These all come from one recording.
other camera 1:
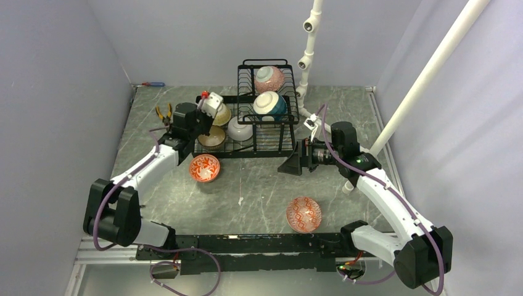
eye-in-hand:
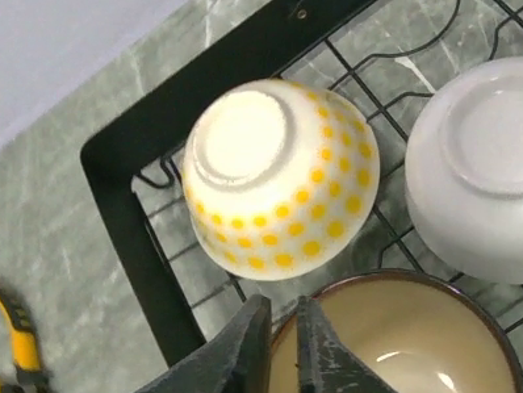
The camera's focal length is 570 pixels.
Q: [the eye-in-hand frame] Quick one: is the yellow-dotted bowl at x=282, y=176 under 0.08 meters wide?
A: no
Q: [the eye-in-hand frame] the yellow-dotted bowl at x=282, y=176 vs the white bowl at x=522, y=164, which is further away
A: yellow-dotted bowl
